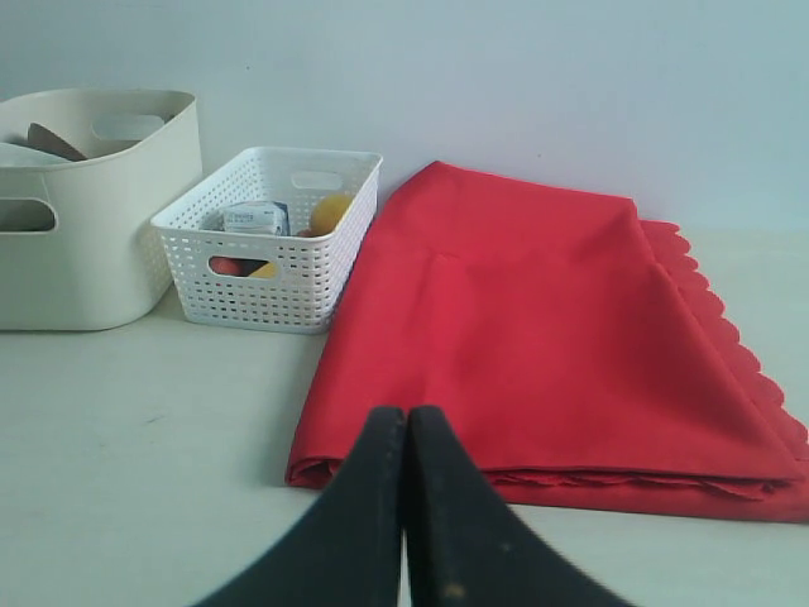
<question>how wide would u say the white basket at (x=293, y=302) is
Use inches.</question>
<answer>6.6 inches</answer>
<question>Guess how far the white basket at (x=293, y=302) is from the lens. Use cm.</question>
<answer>48.8 centimeters</answer>
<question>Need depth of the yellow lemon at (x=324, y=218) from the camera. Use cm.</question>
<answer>59.7 centimeters</answer>
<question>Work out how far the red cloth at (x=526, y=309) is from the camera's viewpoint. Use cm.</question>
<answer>52.0 centimeters</answer>
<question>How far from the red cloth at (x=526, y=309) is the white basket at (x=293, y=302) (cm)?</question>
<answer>19.1 centimeters</answer>
